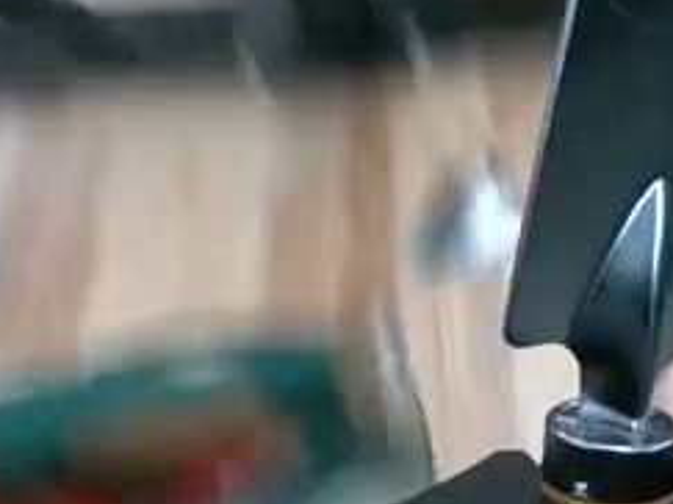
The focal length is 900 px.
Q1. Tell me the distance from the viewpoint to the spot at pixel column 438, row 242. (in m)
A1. around 0.49 m

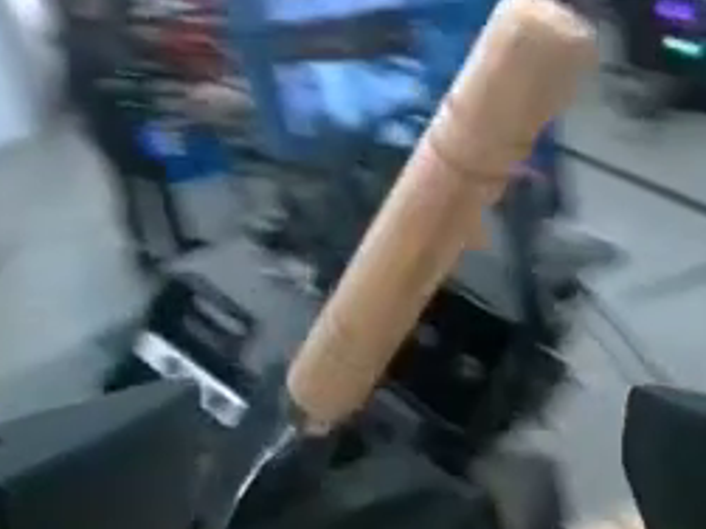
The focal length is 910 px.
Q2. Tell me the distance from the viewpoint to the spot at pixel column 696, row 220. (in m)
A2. around 3.76 m

